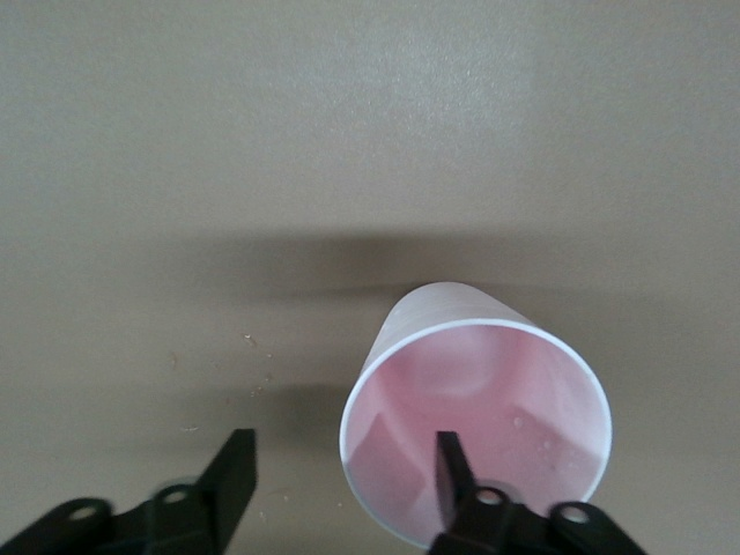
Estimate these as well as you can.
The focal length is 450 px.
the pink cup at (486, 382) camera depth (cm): 21
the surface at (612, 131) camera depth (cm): 18
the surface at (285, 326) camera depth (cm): 21
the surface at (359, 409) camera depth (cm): 15
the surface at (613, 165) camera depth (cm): 19
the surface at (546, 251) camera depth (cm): 20
